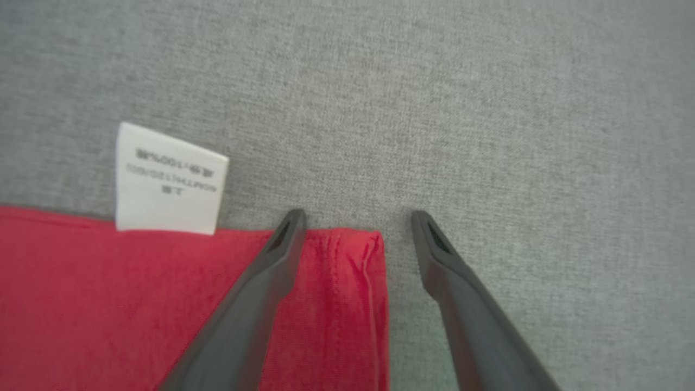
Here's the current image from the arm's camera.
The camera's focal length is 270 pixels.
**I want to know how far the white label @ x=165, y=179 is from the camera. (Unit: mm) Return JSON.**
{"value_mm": 72}

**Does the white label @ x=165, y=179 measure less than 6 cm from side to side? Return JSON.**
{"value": true}

